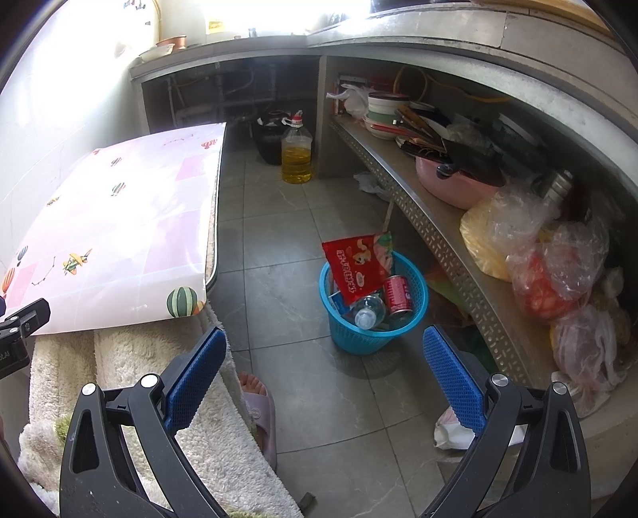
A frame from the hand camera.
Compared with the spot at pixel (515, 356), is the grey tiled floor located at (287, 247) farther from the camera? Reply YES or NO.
YES.
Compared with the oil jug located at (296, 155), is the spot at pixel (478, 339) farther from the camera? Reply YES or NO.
NO.
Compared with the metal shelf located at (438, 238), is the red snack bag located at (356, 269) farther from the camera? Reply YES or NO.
YES.
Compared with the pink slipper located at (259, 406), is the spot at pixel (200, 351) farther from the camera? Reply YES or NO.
NO.
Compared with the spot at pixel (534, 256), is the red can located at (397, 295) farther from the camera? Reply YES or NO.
YES.
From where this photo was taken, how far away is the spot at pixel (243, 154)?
About 143.6 cm.
